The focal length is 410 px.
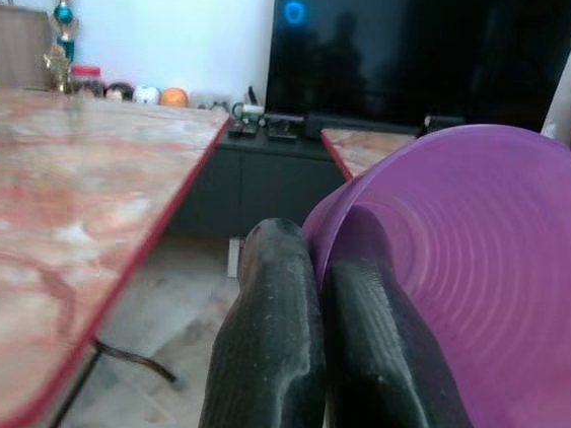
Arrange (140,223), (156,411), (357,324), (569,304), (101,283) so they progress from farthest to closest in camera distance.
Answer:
(156,411) > (140,223) > (101,283) > (569,304) > (357,324)

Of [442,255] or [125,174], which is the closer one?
[442,255]

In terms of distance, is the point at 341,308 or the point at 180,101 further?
the point at 180,101

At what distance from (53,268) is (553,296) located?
0.356 metres

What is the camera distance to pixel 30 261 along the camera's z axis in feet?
1.146

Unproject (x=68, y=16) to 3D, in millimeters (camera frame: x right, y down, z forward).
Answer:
(-802, -728, 1491)

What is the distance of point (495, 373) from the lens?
11.7 cm

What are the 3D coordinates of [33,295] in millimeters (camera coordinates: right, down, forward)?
(-193, 63, 309)

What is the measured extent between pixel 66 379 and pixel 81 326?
40 mm

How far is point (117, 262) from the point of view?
361 mm

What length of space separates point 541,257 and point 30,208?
475mm

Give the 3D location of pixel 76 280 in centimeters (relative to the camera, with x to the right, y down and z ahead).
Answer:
(-17.1, 5.4, 33.0)

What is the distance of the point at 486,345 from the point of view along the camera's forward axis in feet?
0.405

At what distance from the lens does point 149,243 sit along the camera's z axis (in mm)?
408

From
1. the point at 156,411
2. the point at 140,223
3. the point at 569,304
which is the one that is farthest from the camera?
the point at 156,411

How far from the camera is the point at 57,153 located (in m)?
0.619

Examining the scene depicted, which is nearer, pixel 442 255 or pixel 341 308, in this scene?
pixel 341 308

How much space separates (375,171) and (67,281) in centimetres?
31.7

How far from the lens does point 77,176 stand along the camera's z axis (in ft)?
1.753

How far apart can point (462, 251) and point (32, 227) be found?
409mm

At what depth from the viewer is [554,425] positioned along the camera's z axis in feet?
0.315

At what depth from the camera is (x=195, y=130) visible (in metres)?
0.823

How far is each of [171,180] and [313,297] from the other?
0.522 m
